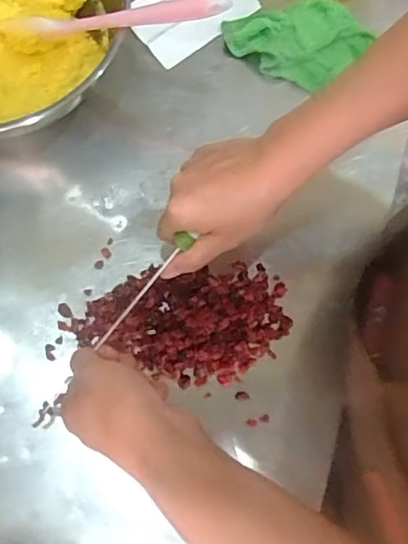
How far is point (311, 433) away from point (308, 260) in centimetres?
14.7

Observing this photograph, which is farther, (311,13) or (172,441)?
(311,13)

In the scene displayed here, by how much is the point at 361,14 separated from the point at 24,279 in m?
0.48

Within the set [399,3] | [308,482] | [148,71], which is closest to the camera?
[308,482]

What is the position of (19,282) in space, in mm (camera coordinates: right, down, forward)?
(-171, 8, 519)

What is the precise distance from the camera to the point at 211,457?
325 mm

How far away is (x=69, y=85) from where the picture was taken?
1.690 feet

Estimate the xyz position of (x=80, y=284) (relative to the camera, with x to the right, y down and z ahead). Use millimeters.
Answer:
(-115, 9, 522)

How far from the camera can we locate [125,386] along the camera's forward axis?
34.9cm

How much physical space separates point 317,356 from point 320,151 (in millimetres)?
215

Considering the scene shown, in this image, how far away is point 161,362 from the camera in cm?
50.2

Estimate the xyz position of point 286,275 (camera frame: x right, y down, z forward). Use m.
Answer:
(0.072, 0.000, 0.538)

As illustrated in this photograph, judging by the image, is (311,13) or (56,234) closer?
(56,234)

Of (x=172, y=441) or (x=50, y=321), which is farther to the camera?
(x=50, y=321)

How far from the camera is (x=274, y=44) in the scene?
57.6 centimetres

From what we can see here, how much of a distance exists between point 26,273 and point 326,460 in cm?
30.2

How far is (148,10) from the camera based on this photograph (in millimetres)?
458

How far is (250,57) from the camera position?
58.1 centimetres

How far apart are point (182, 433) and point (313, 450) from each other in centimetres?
20.2

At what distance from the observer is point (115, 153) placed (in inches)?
21.93

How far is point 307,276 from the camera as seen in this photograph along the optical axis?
0.54 metres

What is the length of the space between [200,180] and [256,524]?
22.8cm

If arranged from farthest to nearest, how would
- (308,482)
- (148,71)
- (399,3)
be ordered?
(399,3), (148,71), (308,482)
